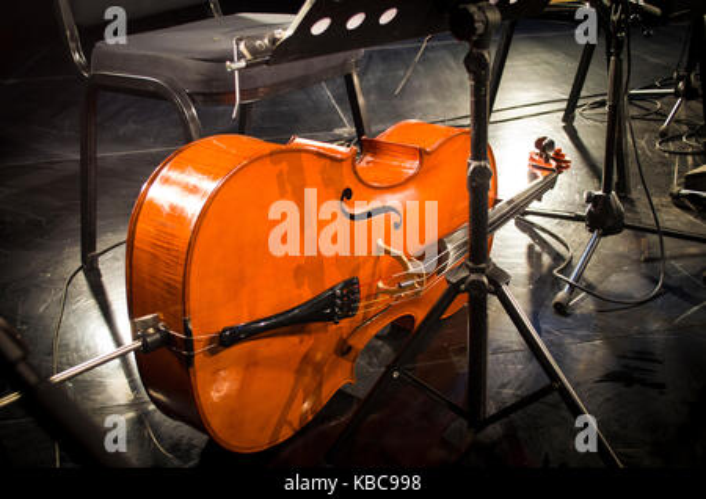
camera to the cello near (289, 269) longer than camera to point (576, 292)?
no
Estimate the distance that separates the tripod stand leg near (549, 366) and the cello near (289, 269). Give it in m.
0.462 m or so.
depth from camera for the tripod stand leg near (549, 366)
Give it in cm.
Looks like 159.4 cm.
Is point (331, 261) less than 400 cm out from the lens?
yes
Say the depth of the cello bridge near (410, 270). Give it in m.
About 1.684 m from the camera.
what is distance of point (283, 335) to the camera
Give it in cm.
It's about 161.0 cm away.
